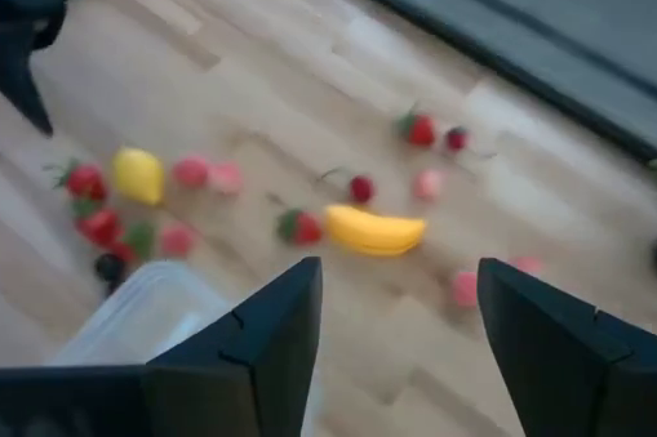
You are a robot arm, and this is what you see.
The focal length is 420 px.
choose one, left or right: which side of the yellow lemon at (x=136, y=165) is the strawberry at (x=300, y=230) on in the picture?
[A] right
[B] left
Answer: A
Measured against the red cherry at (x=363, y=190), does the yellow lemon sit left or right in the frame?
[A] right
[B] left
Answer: B
